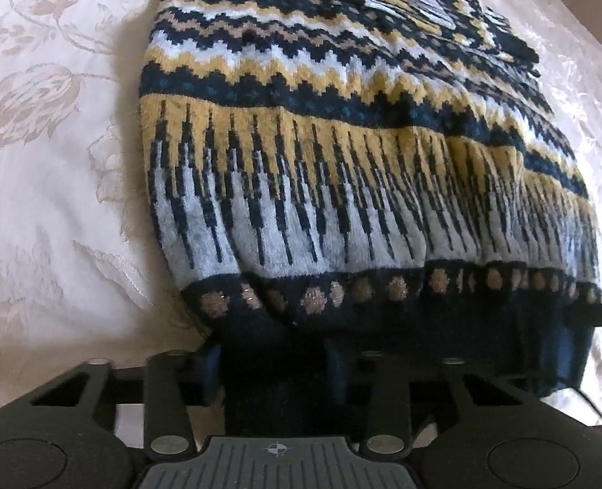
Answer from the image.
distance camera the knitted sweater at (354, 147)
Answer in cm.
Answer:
19 centimeters
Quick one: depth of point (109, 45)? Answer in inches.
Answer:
7 inches
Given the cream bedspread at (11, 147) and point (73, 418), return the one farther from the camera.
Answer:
the cream bedspread at (11, 147)
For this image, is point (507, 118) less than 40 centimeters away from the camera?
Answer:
yes
